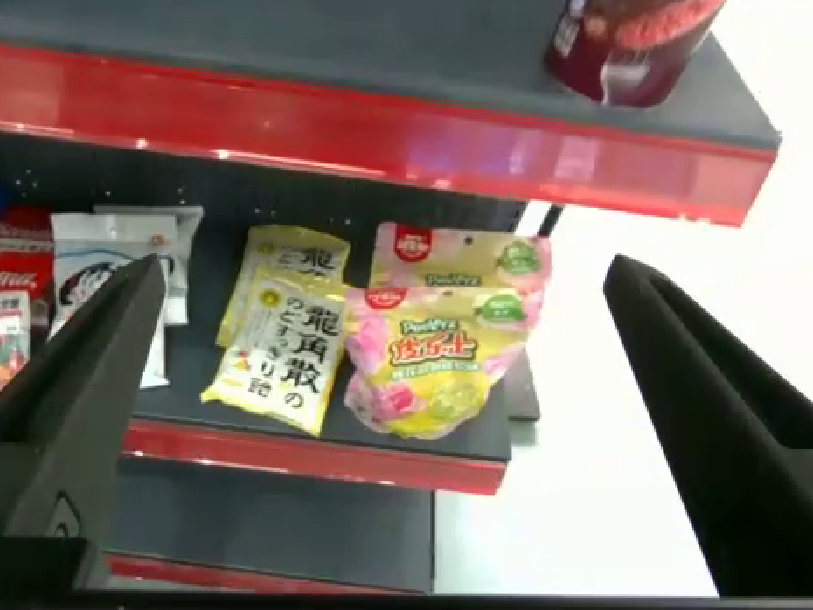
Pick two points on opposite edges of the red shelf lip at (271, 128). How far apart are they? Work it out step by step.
Real size ≈ 4.1 cm
Endpoints: (267, 165), (278, 80)
Size in pixels = sqrt((278 - 267)^2 + (165 - 80)^2) = 86 px
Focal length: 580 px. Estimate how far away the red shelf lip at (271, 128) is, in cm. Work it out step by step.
Depth = focal length * real size / size in pixels = 580 * 4.1 / 86 = 27.7 cm
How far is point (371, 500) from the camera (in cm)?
99.5
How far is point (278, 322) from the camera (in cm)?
67.0
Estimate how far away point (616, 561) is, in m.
1.068
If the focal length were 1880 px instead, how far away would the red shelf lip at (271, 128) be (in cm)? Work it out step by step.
Depth = focal length * real size / size in pixels = 1880 * 4.1 / 86 = 89.6 cm
